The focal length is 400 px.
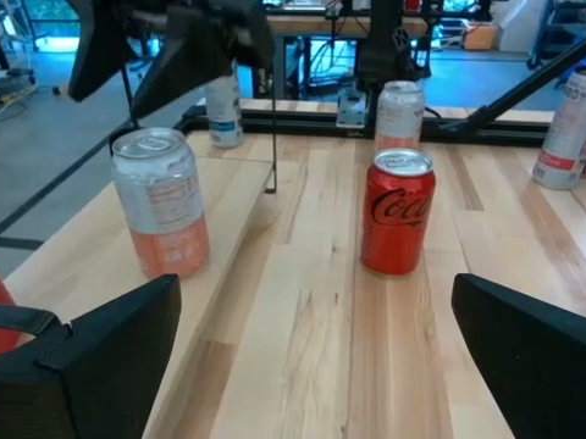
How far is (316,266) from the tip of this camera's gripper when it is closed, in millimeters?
329

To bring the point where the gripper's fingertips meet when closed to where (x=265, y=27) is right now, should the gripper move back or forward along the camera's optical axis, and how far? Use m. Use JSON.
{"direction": "forward", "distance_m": 0.167}

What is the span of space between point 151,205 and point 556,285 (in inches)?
15.85

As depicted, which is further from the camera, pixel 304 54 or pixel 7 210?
pixel 304 54

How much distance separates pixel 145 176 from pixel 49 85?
423.2cm

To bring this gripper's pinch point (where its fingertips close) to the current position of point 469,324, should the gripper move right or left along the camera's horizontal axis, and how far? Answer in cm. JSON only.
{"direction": "right", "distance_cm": 3.8}

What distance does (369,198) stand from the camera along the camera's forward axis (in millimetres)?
382

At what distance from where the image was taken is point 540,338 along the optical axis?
0.252ft

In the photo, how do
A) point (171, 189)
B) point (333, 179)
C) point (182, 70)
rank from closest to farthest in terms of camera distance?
point (182, 70) → point (171, 189) → point (333, 179)

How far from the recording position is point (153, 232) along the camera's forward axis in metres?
0.32

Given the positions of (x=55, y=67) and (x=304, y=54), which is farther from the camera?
(x=55, y=67)

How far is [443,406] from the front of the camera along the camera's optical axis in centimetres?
30.1

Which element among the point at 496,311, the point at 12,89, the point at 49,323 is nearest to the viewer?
the point at 496,311

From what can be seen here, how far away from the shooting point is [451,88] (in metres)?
3.28

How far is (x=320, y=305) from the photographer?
1.272ft

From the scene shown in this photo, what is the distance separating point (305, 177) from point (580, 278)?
14.30 inches

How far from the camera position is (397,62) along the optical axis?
0.62 metres

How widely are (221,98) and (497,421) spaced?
1.821ft

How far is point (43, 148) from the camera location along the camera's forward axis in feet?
8.77

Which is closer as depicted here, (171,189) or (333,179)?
(171,189)

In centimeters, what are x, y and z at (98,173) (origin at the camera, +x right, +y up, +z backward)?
(-118.6, 27.8, -236.0)

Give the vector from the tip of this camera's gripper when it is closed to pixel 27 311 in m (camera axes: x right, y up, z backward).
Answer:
(-0.104, -0.014, -0.031)

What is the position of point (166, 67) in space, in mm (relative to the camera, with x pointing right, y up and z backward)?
(-86, 104, -267)

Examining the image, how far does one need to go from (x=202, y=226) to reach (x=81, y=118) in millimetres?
3396

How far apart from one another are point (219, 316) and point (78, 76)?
0.24 meters

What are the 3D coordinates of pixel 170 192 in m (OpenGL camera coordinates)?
(-0.097, 0.022, -0.309)

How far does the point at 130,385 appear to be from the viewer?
7.7 cm
